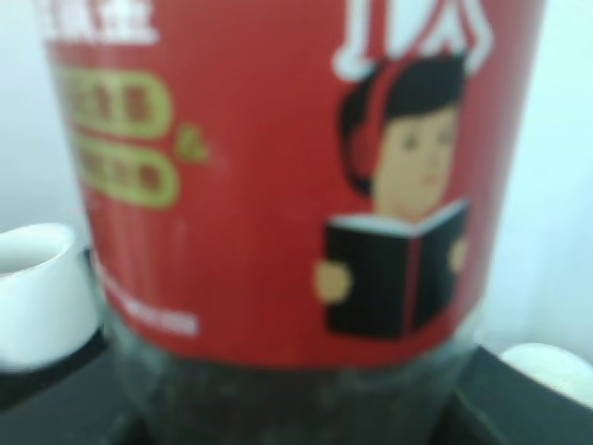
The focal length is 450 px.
How much distance separates the camera from point column 557, row 367? Measure in centimetres. Roughly is fine. Format: JSON -> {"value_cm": 34}
